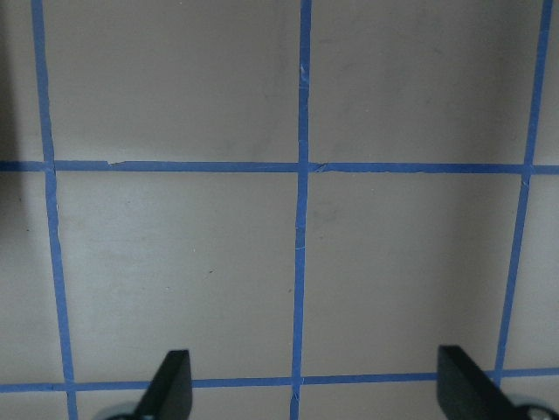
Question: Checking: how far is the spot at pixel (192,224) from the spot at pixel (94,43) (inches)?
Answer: 8 inches

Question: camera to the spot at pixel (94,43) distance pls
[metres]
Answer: Roughly 0.39 metres.

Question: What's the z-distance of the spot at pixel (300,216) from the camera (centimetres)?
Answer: 43 centimetres, roughly.

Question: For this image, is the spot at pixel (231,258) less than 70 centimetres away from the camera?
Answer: Yep.

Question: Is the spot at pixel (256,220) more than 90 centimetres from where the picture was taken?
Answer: Nope.

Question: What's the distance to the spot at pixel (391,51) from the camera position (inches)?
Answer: It's 16 inches away.

